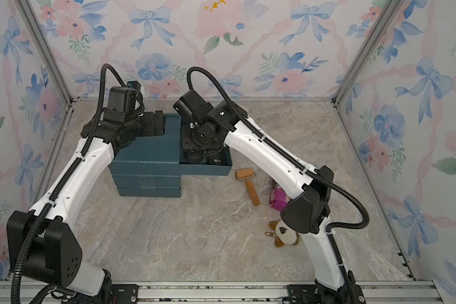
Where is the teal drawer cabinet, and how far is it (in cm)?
(148, 166), 77.4 cm
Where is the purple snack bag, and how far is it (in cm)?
(279, 199), 88.2 cm
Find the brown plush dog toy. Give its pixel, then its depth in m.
(284, 235), 0.844 m
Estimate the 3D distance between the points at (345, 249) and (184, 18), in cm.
90.4
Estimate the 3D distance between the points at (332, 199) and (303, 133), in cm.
28.8
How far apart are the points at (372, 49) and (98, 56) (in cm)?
103.3
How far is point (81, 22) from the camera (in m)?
1.00
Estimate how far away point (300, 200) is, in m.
0.51
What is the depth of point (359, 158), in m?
1.11
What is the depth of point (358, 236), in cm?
87.1
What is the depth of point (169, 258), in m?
0.83
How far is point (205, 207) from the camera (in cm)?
92.9
